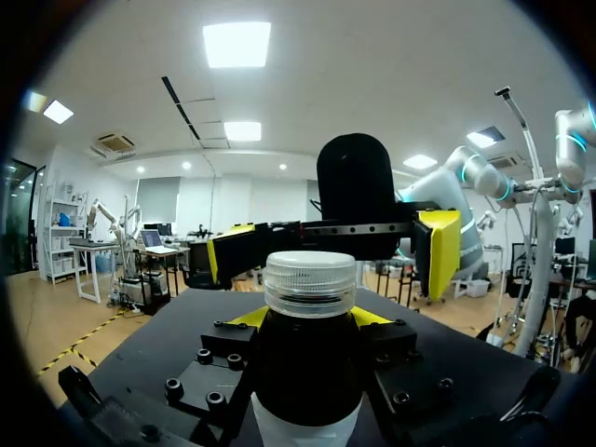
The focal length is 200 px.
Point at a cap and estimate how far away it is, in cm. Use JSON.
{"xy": [309, 280], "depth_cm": 7.7}
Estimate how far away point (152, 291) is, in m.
1.781
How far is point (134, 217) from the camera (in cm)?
227.8
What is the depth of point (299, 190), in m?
4.735
